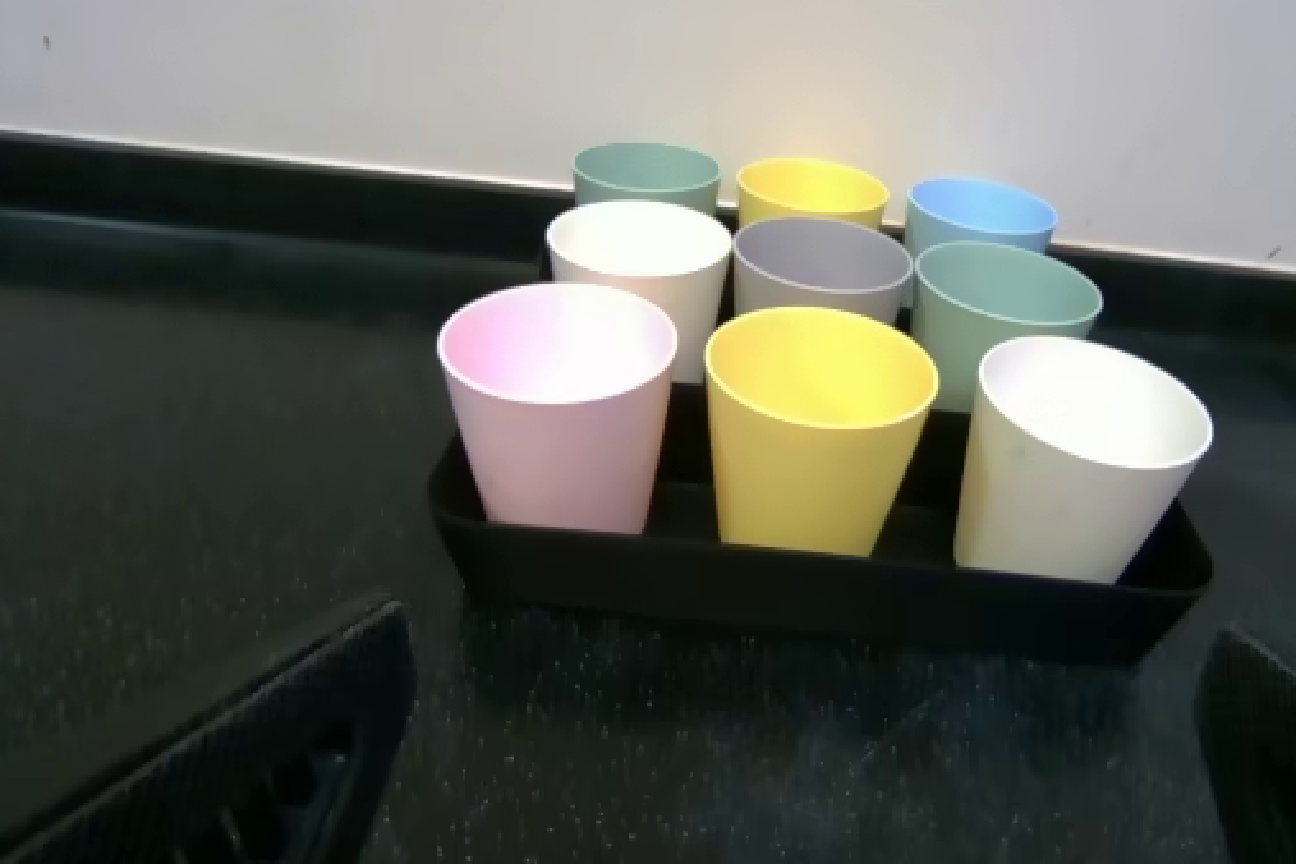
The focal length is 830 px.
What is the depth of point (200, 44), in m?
0.447
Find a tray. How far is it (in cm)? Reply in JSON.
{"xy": [806, 589], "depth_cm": 26.8}
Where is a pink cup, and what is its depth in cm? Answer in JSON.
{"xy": [561, 405], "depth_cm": 23.8}
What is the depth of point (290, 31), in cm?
44.2
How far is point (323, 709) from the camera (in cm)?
8.6
